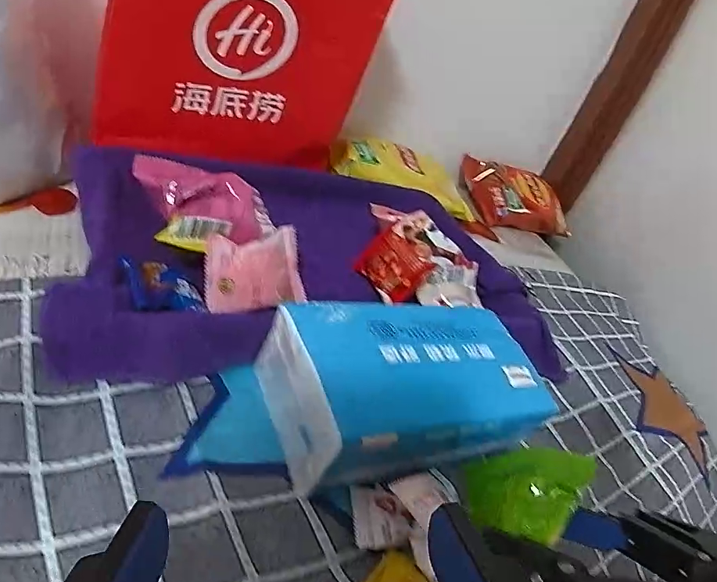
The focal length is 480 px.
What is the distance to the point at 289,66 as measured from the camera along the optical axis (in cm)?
38.4

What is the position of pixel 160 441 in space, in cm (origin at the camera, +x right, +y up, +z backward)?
(-9.6, -7.2, -21.1)

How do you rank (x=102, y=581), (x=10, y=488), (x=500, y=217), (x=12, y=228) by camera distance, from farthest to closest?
(x=500, y=217)
(x=12, y=228)
(x=10, y=488)
(x=102, y=581)

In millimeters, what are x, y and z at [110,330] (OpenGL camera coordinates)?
(-120, -16, -212)

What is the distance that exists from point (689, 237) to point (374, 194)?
1.592ft

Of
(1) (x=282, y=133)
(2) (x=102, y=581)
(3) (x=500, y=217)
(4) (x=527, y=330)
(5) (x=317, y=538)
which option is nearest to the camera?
(2) (x=102, y=581)

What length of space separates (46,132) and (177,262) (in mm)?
186

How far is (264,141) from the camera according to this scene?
0.421 m

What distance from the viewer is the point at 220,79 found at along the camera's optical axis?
0.367 m

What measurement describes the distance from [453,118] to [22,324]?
580mm

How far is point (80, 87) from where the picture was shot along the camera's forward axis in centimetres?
37.4

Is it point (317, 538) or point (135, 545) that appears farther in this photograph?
point (317, 538)

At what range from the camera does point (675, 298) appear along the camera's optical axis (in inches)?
24.01

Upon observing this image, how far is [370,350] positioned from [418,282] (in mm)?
128

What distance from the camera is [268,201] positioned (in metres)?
0.423

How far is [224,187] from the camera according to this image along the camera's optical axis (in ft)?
0.993

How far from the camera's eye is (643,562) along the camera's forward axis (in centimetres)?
18.3

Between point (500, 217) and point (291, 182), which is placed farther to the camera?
point (500, 217)

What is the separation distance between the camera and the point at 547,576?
0.493 ft

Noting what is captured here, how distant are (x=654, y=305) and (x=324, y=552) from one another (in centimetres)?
65.5

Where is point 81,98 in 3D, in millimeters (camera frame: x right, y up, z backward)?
(-245, 193, -370)

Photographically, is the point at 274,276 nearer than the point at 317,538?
No

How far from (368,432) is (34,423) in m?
0.161
